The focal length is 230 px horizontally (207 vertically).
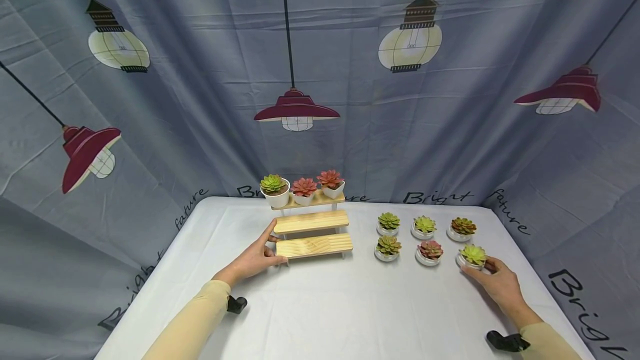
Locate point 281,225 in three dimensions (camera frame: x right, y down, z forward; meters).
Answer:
(-0.088, 0.132, 0.618)

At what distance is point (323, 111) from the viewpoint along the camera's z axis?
55.9cm

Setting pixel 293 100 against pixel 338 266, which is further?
pixel 338 266

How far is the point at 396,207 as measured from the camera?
2.597 ft

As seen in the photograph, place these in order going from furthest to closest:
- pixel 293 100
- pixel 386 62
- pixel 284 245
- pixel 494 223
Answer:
pixel 494 223 → pixel 284 245 → pixel 293 100 → pixel 386 62

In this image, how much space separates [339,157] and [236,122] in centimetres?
29.3

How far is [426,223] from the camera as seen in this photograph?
2.173 ft

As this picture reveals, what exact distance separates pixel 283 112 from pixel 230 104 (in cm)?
12.3

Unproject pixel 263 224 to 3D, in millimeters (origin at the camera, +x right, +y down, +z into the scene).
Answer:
(-160, 156, 740)

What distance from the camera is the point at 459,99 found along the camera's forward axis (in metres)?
0.534

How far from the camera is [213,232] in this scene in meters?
0.725

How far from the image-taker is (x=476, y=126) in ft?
1.900

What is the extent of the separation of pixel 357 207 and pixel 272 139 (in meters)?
0.385

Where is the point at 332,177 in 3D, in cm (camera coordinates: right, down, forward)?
(4.5, -0.8, 59.0)

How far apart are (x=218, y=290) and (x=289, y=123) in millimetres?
429

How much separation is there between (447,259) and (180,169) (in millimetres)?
826

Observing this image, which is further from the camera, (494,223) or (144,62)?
(494,223)

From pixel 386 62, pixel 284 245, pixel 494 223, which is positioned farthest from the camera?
pixel 494 223

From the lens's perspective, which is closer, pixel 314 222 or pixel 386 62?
pixel 386 62

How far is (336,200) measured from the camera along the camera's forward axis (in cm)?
62.9

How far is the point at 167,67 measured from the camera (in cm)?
49.3

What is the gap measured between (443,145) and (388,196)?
0.247m

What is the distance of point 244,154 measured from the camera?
0.673 metres
